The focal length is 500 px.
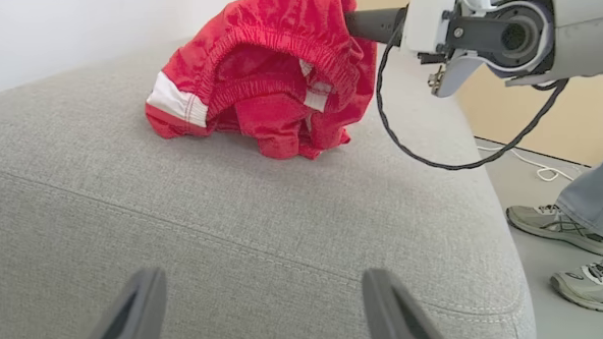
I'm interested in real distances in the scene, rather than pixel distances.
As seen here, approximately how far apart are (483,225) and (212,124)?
0.797 ft

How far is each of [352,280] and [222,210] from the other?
0.347 ft

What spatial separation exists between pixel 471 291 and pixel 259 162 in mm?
189

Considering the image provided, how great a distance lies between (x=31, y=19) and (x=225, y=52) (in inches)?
23.42

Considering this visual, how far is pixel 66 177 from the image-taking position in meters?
0.37

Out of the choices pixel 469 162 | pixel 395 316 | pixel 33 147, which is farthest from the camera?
pixel 469 162

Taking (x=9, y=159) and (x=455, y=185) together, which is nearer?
(x=9, y=159)

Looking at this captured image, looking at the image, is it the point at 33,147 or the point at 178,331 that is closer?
the point at 178,331

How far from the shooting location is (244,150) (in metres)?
0.42

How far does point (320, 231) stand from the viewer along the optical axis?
14.01 inches

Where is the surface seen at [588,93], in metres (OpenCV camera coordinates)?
(1.062, -0.278, 1.947)

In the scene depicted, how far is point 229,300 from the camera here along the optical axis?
0.33 metres

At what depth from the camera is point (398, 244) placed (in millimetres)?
360

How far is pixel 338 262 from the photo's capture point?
342 mm

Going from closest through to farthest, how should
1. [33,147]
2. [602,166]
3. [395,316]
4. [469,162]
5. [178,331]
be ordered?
[395,316] < [178,331] < [33,147] < [469,162] < [602,166]

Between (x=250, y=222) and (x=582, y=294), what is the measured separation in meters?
0.93

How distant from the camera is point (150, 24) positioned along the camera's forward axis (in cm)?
120.2

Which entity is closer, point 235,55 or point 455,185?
point 235,55

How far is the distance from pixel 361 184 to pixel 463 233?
0.09 metres

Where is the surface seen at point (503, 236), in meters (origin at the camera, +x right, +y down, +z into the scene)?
(0.173, 0.058, 0.431)

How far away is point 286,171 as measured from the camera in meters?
0.41

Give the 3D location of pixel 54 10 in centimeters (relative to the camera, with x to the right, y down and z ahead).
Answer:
(-41.8, -26.8, 86.3)

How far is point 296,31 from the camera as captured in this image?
1.200 feet
